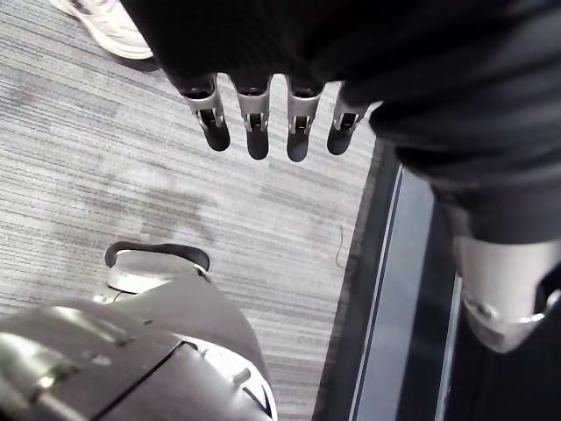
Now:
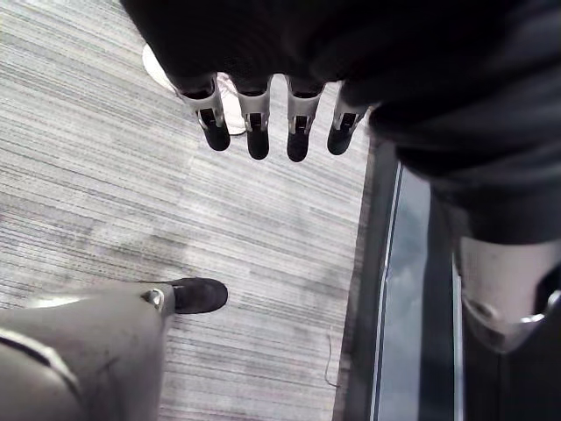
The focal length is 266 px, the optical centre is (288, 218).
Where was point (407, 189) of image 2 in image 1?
hidden
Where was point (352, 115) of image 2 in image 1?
on the gripper
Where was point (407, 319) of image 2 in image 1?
[417, 209]
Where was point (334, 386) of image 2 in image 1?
[343, 268]
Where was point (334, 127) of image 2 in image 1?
on the gripper
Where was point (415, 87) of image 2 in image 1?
on the gripper
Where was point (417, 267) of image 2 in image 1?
hidden
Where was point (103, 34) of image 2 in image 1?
out of view
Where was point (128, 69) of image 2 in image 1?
out of view
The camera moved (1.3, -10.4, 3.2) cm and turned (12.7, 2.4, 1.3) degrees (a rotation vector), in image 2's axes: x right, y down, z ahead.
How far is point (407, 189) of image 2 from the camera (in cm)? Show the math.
In image 1: hidden, so can't triangulate
Depth ≈ 63.1 cm
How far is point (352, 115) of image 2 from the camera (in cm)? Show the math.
In image 1: it moves with the camera, so can't triangulate
Depth ≈ 12.6 cm
